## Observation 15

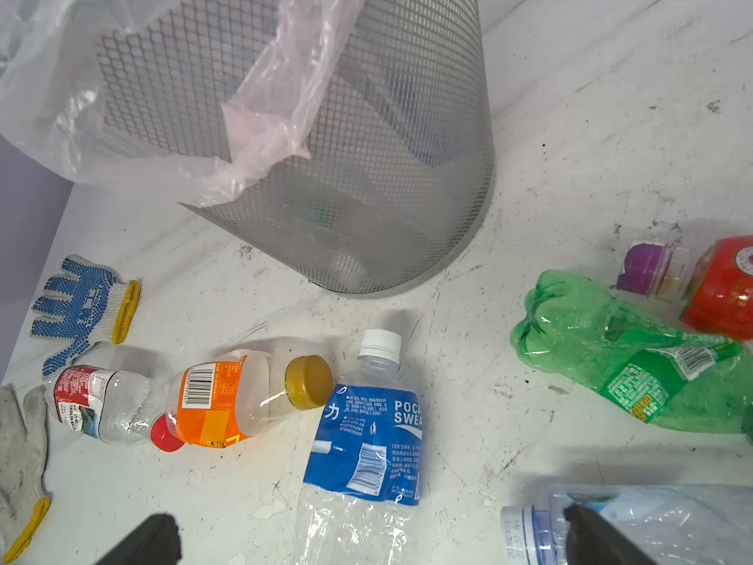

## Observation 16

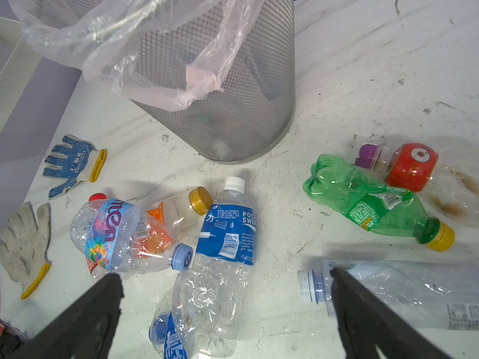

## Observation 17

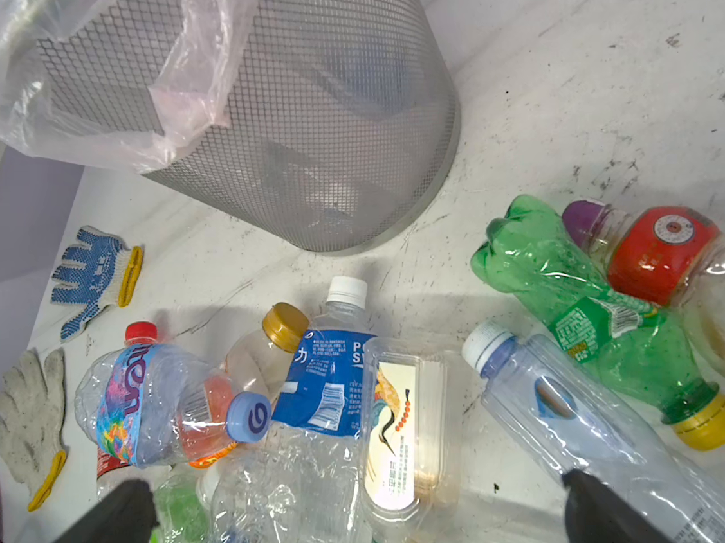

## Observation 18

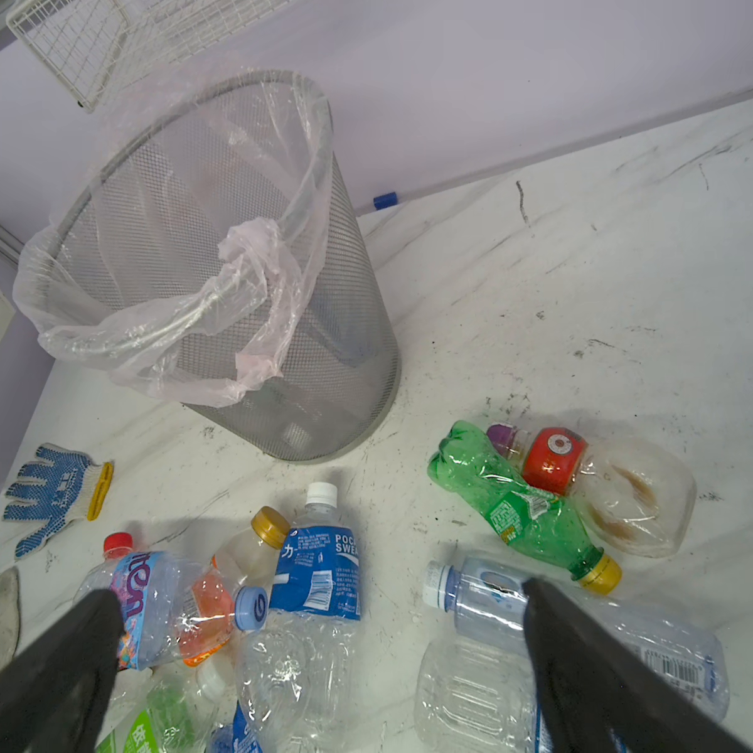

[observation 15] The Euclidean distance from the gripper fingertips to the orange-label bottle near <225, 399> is 28.0 centimeters.
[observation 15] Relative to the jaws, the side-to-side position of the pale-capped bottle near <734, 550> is 17.1 centimeters to the right.
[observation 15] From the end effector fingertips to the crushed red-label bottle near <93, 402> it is 41.6 centimeters.
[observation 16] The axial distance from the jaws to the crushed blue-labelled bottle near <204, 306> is 8.7 centimeters.
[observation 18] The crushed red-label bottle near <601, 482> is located 31.1 centimeters from the end effector's fingertips.
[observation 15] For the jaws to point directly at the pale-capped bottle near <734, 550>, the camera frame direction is down.
